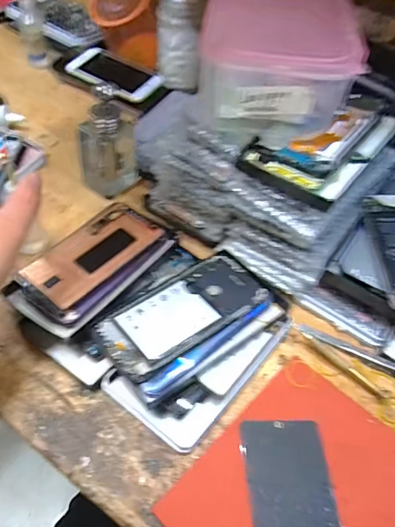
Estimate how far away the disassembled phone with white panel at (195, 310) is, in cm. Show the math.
Endpoints: (110, 360), (251, 273)
True size: about 16.1 cm
Size in the image = sqrt((251 - 110)^2 + (360 - 273)^2) = 166 px
Focal length: about 430 px
Distance from the camera = focal length * true size / size in the image = 430 * 16.1 / 166 = 41.7 cm
